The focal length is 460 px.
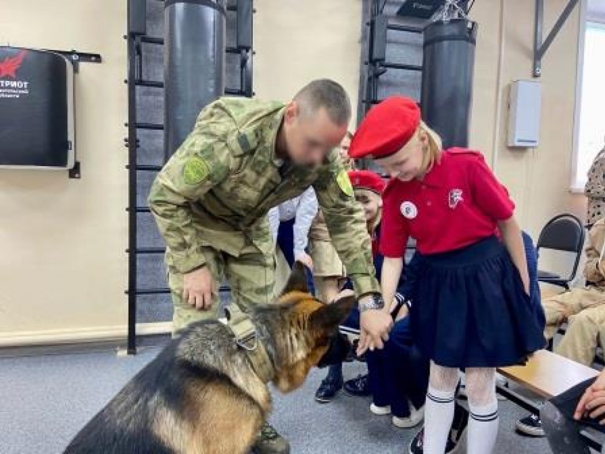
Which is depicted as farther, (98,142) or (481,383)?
(98,142)

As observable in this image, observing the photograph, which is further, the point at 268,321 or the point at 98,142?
the point at 98,142

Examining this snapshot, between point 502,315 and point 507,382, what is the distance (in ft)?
4.38

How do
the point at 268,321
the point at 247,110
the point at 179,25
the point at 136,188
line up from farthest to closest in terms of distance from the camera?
the point at 136,188 > the point at 179,25 > the point at 247,110 > the point at 268,321

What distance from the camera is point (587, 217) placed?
3.70m

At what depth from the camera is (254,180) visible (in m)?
1.51

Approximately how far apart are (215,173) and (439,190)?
2.25 feet

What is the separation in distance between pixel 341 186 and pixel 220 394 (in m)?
0.83

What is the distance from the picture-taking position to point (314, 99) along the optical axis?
4.18 feet

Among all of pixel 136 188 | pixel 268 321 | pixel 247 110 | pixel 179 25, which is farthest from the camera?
pixel 136 188

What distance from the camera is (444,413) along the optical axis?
1573 millimetres

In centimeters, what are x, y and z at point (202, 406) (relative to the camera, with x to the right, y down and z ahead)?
(-24, 43, 108)

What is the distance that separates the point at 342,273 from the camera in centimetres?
253

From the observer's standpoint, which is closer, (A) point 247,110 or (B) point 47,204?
(A) point 247,110

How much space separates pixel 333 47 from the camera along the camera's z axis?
138 inches

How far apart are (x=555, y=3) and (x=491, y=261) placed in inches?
145

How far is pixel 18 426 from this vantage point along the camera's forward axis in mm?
2120

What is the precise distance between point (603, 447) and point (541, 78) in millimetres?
3592

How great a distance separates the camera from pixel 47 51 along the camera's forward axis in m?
2.75

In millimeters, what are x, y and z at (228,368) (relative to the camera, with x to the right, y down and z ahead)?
(-185, 356, 1147)

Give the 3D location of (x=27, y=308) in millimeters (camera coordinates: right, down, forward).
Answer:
(-1863, 555, 3093)

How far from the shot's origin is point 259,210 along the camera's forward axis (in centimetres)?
165

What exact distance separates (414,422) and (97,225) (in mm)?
2385
